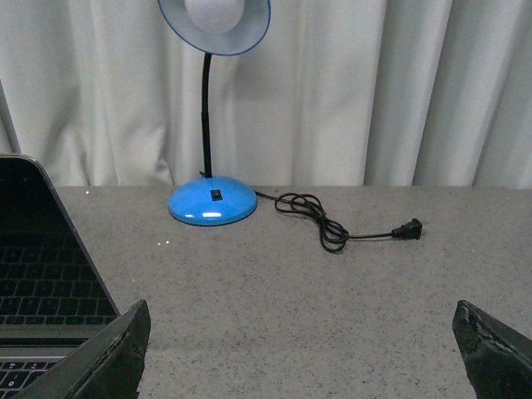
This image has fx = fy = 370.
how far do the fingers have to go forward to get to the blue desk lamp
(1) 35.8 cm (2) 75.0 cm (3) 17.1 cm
1
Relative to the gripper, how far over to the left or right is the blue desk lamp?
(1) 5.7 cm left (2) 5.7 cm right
1
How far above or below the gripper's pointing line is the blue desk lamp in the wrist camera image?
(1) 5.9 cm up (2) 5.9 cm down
1
